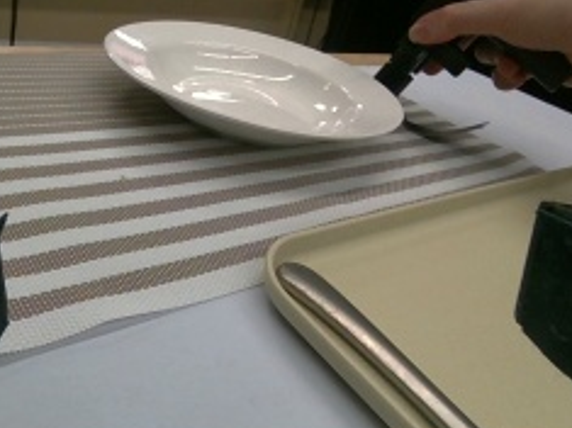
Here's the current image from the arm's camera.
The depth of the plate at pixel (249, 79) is 43.6 cm.
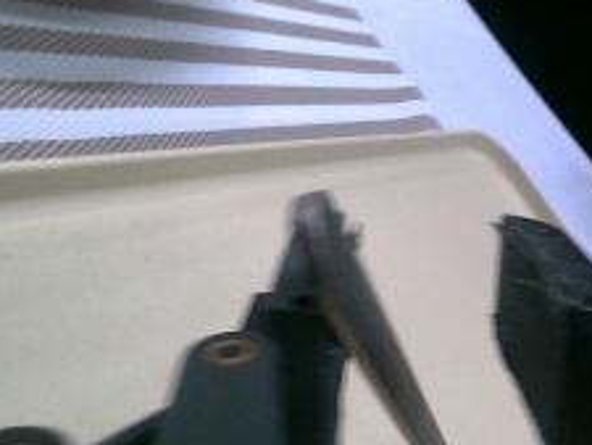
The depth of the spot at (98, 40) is 21.3 cm.
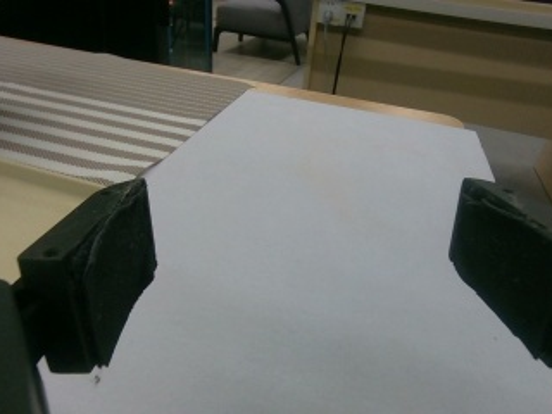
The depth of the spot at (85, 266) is 6.9 cm.
